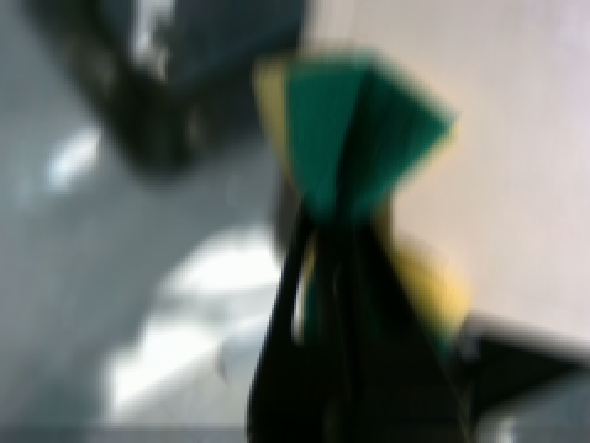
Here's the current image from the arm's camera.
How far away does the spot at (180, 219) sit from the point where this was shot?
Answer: Approximately 19.5 centimeters.
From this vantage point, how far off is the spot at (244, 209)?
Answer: Approximately 20.2 centimeters.
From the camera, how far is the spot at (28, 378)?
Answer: Approximately 20.0 centimeters.
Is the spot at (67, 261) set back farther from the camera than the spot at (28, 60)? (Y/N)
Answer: Y.
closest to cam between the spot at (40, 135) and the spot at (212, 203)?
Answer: The spot at (40, 135).
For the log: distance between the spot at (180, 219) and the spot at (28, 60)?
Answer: Approximately 8.7 centimeters.
